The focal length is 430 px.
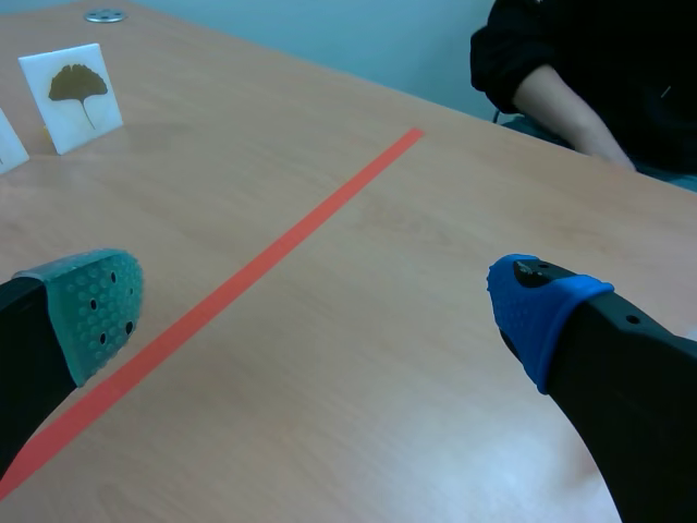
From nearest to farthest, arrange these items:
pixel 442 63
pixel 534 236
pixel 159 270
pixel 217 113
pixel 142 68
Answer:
1. pixel 159 270
2. pixel 534 236
3. pixel 217 113
4. pixel 142 68
5. pixel 442 63

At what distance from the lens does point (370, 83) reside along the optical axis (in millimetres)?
668

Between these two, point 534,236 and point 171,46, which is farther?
point 171,46

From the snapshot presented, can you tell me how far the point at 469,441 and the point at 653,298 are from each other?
0.789 feet

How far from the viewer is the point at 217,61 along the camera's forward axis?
69.4 centimetres

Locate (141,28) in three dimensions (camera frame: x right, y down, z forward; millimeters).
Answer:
(-397, -427, 779)

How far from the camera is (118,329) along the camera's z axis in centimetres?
10.1

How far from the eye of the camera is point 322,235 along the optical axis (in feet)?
1.38

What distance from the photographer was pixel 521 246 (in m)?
0.43

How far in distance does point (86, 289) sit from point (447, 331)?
295 millimetres

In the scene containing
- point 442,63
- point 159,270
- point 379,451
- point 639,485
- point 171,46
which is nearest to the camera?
point 639,485

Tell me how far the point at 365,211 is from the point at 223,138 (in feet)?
0.71

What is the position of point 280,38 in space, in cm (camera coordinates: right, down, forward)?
(-18.1, -53.2, 102.1)

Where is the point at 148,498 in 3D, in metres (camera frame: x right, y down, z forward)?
(-0.123, 0.143, 0.251)

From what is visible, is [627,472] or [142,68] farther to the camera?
[142,68]

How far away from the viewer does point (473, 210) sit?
46.1 cm

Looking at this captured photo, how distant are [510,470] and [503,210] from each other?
0.903ft

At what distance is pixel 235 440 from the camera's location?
278 millimetres

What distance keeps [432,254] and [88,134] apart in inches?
16.81

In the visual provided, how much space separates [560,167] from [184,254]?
0.46 meters

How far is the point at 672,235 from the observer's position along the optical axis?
0.46 meters

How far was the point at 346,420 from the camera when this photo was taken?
29.2 centimetres

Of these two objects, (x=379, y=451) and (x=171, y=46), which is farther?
(x=171, y=46)
